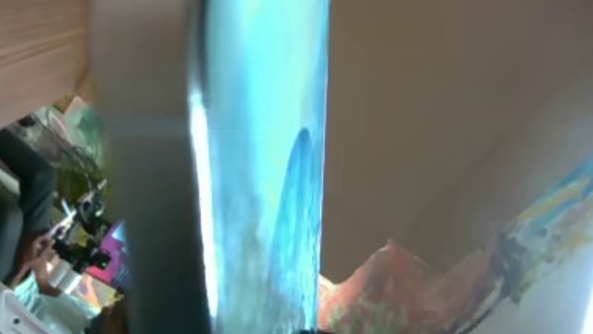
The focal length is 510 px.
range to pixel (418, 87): 877 millimetres.
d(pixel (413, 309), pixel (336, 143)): 1991 millimetres.
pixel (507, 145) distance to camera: 905 millimetres.
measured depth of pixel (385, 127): 908 millimetres.
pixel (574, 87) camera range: 858 millimetres.
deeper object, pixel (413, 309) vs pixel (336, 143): Pixel (413, 309).
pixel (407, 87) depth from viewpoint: 878 millimetres.
